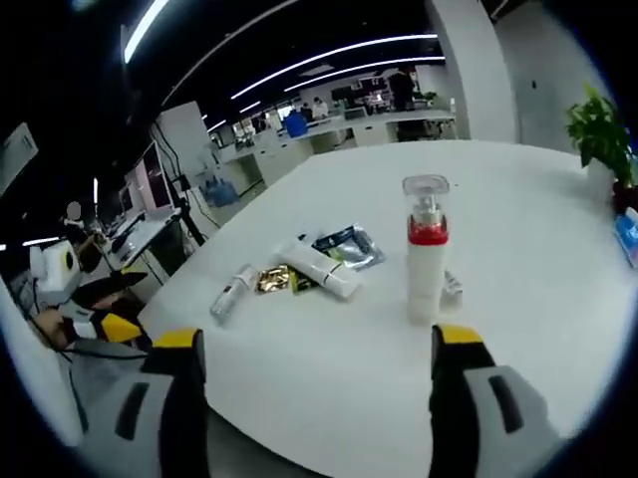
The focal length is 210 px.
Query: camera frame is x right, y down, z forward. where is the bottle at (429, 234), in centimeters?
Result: (9.0, -0.3, 15.3)
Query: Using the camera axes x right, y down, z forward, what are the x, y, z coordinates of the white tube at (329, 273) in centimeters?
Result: (1.7, 5.1, 29.6)
